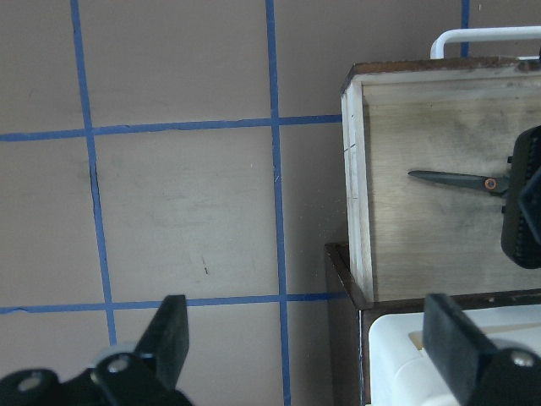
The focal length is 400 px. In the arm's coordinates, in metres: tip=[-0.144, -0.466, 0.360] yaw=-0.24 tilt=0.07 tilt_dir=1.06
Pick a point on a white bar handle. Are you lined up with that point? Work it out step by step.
White bar handle: pixel (502, 33)
Where the gripper would land: (287, 192)
Error right in the image ≈ 0.196 m
Error up in the image ≈ 0.159 m
Image right, in the arm's axes = (cos(yaw), sin(yaw)) = (cos(-0.24), sin(-0.24)) = (0.971, -0.238)
Image up, in the arm's axes = (-sin(yaw), cos(yaw)) = (0.238, 0.971)
Move = error right × image right + error up × image up = 0.196 × (0.971, -0.238) + 0.159 × (0.238, 0.971) = (0.228, 0.108) m
Goal = tip + move = (-0.144, -0.466) + (0.228, 0.108) = (0.084, -0.358) m
Distance to move = √(0.228² + 0.108²) = 0.252 m
Lined up (within 0.02 m)? 0.252 ≥ 0.02, so no
